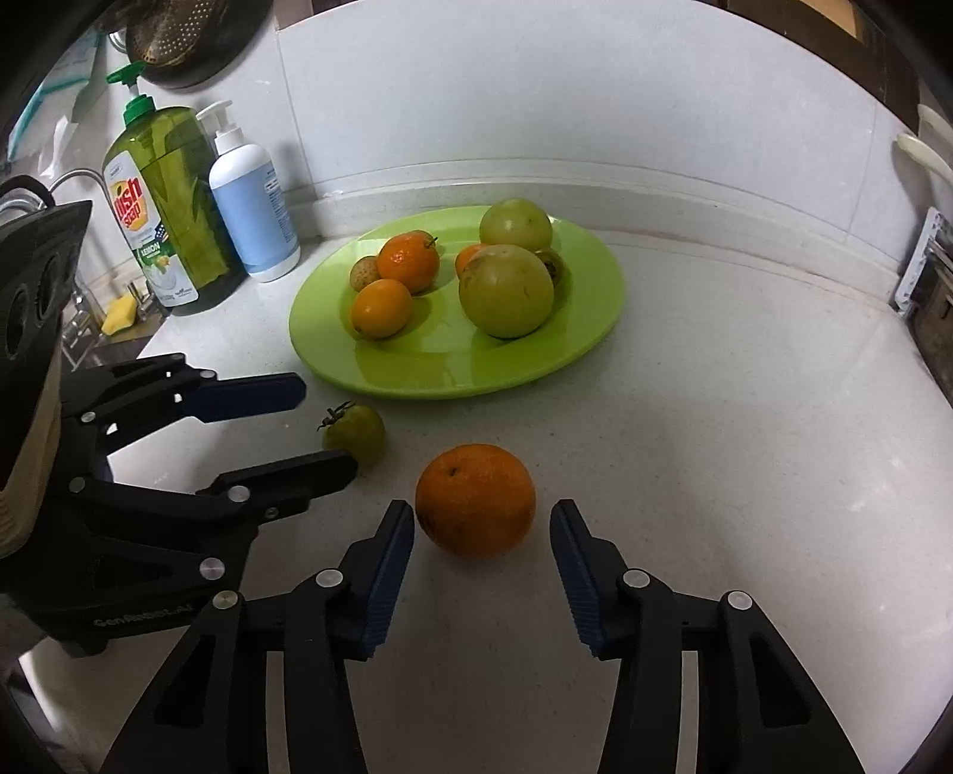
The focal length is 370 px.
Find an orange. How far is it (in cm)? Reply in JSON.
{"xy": [475, 506], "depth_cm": 11.1}
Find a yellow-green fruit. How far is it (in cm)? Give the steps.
Pixel: (504, 283)
Endpoints: (473, 257), (540, 324)
Span in pixels = sqrt((540 - 473)^2 + (324 - 257)^2) = 95 px
Actual span: about 4.7 cm
Depth = focal length * actual span / span in pixels = 370 * 4.7 / 95 = 18.3 cm
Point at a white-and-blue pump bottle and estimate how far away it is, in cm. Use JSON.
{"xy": [243, 178], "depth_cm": 20.8}
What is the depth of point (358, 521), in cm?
14.6
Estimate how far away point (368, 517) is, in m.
0.15
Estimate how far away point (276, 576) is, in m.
0.13
